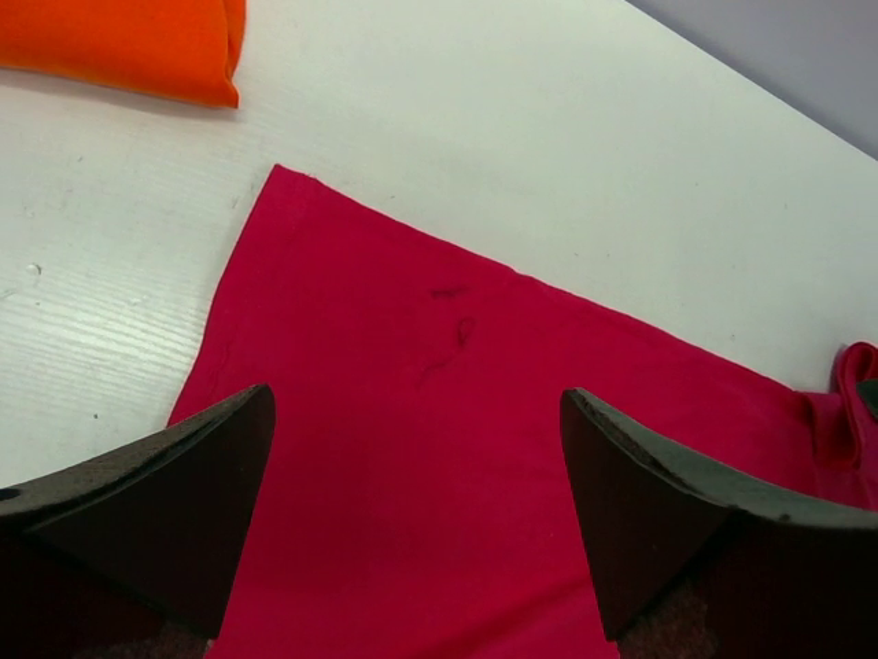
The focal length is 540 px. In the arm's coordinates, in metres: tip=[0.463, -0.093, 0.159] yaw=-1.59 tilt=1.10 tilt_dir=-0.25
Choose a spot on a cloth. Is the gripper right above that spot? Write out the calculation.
Cloth: pixel (416, 529)
Going straight down, the gripper lands at: (319, 409)
Error right in the image ≈ 0.054 m
Error up in the image ≈ -0.062 m
Image right, in the arm's axes = (cos(yaw), sin(yaw)) = (cos(-1.59), sin(-1.59)) = (-0.019, -1.000)
Image up, in the arm's axes = (-sin(yaw), cos(yaw)) = (1.000, -0.019)
Move = error right × image right + error up × image up = 0.054 × (-0.019, -1.000) + (-0.062) × (1.000, -0.019) = (-0.063, -0.053) m
Target = tip + move = (0.463, -0.093) + (-0.063, -0.053) = (0.400, -0.146) m
Length of the move = √((-0.063)² + (-0.053)²) = 0.082 m
Lined up (within 0.02 m)? 0.082 ≥ 0.02, so no
